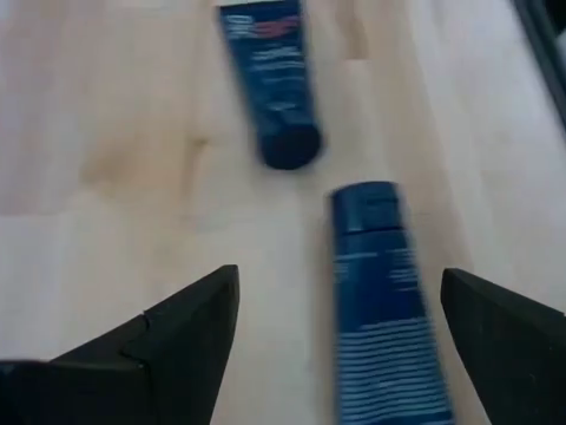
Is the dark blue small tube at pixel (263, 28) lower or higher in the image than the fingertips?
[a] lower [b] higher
[b] higher
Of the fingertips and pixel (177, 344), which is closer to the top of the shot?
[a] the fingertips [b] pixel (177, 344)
[a] the fingertips
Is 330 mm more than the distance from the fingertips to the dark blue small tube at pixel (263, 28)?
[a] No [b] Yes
[b] Yes
